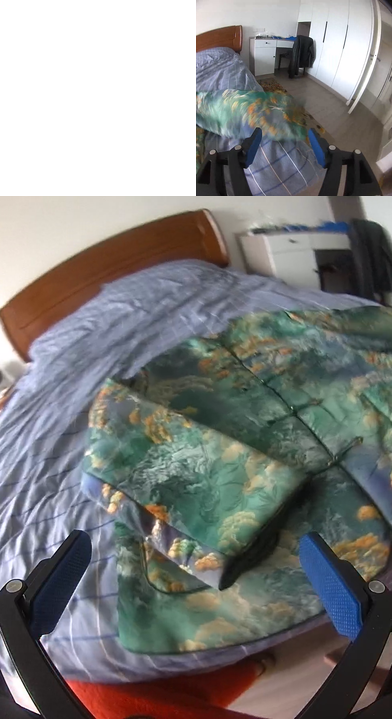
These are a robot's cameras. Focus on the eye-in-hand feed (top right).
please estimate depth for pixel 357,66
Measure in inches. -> 51.0in, roughly.
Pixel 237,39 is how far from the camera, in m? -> That's 1.293m.
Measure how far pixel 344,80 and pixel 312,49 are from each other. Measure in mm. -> About 952mm.
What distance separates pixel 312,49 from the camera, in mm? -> I'd say 1817mm.
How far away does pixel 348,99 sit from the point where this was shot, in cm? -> 160.4cm, roughly.
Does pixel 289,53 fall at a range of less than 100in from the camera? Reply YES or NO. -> YES.
